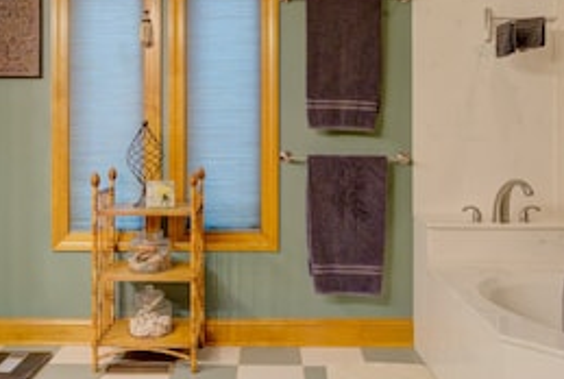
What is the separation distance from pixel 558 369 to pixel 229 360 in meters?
1.48

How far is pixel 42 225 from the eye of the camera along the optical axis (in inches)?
119

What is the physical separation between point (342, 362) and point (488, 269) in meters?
0.76

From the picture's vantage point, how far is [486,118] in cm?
297

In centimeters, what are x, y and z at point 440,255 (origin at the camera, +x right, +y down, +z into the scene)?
(69, 28, 276)

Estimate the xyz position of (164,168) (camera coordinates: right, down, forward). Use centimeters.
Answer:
(-57, -11, 297)

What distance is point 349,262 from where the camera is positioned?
2.96 metres

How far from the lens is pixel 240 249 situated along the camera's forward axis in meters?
3.02

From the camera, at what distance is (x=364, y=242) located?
9.69 ft

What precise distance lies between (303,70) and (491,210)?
112 centimetres

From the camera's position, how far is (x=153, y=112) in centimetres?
294

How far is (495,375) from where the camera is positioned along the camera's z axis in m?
2.00

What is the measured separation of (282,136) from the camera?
297cm

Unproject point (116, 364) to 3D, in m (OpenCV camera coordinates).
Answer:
(-0.72, 0.75, 2.76)

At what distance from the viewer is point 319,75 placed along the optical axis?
9.38ft

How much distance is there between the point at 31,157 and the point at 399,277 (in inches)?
73.8

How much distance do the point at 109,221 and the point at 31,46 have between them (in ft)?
3.02

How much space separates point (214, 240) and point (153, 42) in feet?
3.25
